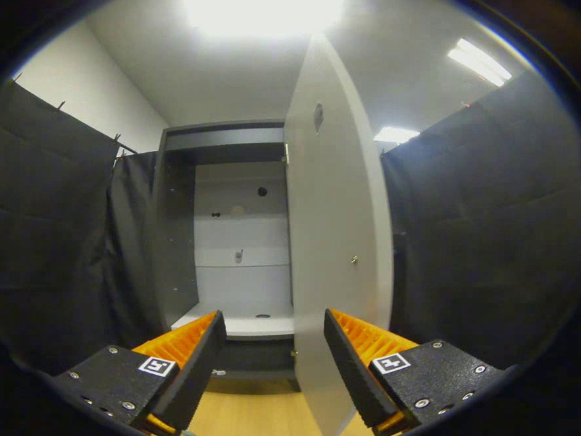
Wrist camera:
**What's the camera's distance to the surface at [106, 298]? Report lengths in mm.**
790

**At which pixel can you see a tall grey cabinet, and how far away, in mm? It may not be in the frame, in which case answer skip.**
[220, 174], 815 millimeters

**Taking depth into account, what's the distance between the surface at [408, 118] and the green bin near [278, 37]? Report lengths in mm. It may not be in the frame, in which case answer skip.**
skip

